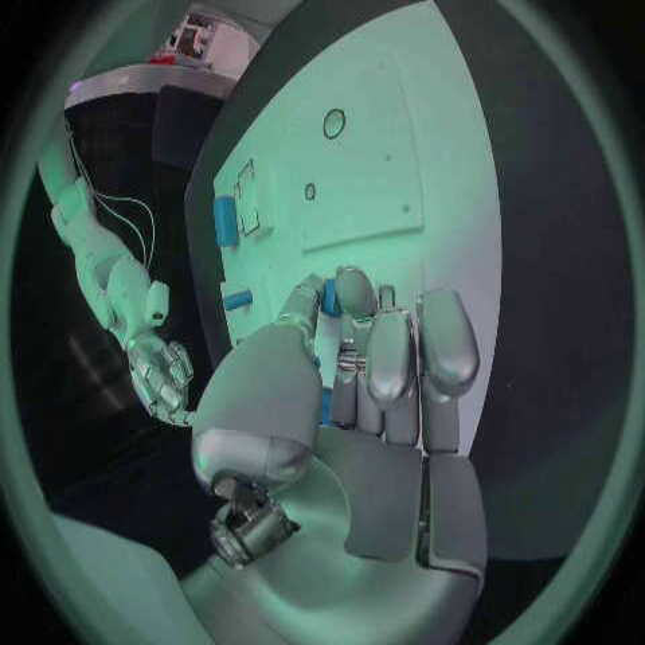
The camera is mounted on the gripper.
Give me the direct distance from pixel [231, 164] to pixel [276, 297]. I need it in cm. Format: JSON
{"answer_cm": 20.2}
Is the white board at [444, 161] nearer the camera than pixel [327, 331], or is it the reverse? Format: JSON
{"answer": "white board at [444, 161]"}
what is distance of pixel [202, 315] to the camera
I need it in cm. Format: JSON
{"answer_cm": 49.6}
